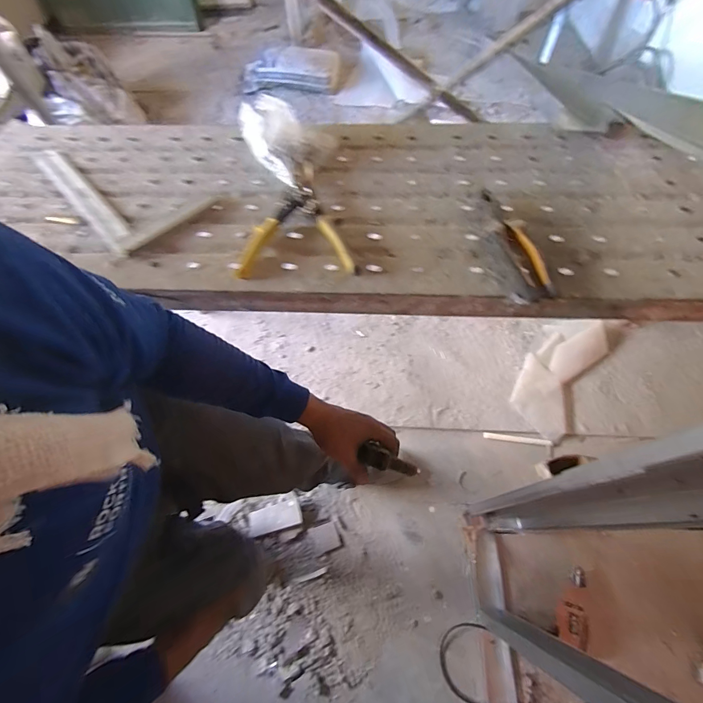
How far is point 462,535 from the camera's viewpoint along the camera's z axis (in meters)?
1.061

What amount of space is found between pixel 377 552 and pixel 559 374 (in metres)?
0.918

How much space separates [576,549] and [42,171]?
1558 millimetres

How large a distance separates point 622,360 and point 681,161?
3.121ft

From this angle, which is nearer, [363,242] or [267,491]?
[363,242]

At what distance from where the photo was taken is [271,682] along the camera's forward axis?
95.1 cm

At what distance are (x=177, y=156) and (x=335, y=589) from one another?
1172mm

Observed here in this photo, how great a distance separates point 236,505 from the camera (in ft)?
3.740

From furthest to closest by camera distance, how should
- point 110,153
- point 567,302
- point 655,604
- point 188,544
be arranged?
point 655,604 > point 110,153 > point 188,544 > point 567,302

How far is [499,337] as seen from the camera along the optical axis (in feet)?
4.611

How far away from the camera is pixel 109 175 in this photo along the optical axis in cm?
58.7

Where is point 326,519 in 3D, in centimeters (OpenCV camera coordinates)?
(-7.9, 54.4, 111.8)

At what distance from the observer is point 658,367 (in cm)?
135.1

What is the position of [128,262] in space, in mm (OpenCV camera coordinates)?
(-319, -127, 493)

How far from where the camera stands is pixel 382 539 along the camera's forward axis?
109.0 cm

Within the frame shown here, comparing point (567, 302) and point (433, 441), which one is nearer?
point (567, 302)

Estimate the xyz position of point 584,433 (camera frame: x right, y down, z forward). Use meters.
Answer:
(0.818, 0.288, 1.211)

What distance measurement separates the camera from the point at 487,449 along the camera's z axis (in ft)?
3.946

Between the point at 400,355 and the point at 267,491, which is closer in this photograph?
the point at 267,491

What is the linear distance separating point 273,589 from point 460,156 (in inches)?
47.98

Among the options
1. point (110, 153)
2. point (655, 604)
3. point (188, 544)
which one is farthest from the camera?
point (655, 604)

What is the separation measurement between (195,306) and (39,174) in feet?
1.307

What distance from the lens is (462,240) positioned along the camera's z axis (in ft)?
1.640
